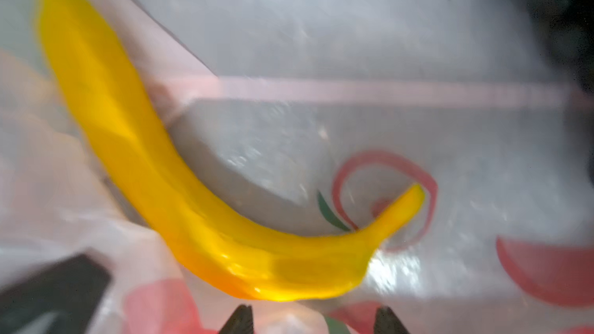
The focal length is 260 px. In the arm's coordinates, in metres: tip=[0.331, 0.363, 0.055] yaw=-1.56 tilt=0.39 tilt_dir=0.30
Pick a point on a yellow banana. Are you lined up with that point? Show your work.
Yellow banana: at (181, 192)
Going straight down, the gripper lands at: (316, 287)
Offset right in the image ≈ -0.059 m
Offset up in the image ≈ 0.039 m
Image right, in the arm's axes = (cos(yaw), sin(yaw)) = (cos(-1.56), sin(-1.56)) = (0.011, -1.000)
Image up, in the arm's axes = (-sin(yaw), cos(yaw)) = (1.000, 0.011)
Move = offset right * image right + offset up * image up = -0.059 * (0.011, -1.000) + 0.039 * (1.000, 0.011) = (0.038, 0.059) m
Goal = tip + move = (0.331, 0.363) + (0.038, 0.059) = (0.369, 0.422) m
Length of the move = sqrt(0.038^2 + 0.059^2) = 0.070 m
Lined up (within 0.02 m)? 0.070 >= 0.02, so no
